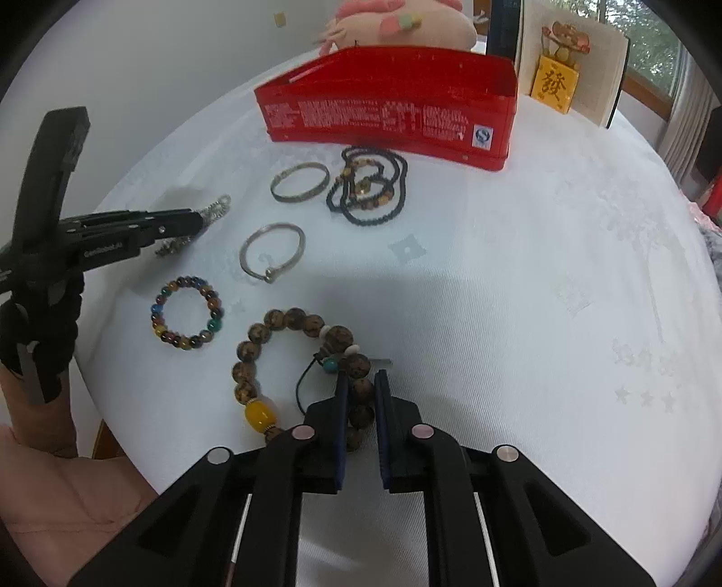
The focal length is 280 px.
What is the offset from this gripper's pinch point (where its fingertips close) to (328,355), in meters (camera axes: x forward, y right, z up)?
(0.000, -0.016, 0.014)

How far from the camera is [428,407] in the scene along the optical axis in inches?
4.54

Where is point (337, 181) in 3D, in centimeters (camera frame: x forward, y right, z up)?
(19.6, -1.8, 9.6)

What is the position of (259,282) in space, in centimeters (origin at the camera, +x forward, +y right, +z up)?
(16.2, -6.2, 1.6)

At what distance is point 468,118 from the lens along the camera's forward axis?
0.518 feet

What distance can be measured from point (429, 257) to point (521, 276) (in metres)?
0.056

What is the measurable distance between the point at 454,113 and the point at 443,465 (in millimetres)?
215

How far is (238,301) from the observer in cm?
15.7

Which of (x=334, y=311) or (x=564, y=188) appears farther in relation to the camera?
(x=564, y=188)

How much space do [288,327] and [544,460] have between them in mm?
146

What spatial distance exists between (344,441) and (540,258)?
6.00 inches

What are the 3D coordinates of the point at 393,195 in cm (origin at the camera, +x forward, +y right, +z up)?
(18.1, 2.3, 7.8)

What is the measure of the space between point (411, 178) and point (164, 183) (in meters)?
0.313

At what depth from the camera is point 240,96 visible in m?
0.412

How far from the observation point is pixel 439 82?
0.965 ft

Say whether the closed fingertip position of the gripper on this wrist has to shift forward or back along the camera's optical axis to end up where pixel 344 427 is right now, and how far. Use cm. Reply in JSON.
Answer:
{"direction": "back", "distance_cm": 4.4}

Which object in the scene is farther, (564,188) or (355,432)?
(564,188)

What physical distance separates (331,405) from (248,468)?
39mm

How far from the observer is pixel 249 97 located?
390 mm

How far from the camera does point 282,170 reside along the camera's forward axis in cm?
22.0

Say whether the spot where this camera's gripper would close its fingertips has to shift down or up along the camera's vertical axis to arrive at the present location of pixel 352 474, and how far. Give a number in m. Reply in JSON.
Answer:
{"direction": "down", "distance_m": 0.036}

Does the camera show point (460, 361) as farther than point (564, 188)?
No

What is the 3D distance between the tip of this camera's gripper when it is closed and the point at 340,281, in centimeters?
5.8

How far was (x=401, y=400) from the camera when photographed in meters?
0.098

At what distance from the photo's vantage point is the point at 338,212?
181mm

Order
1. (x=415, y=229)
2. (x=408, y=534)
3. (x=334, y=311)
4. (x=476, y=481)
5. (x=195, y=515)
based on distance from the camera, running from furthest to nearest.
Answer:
(x=415, y=229) → (x=334, y=311) → (x=408, y=534) → (x=476, y=481) → (x=195, y=515)

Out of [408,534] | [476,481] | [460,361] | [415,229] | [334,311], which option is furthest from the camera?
[415,229]
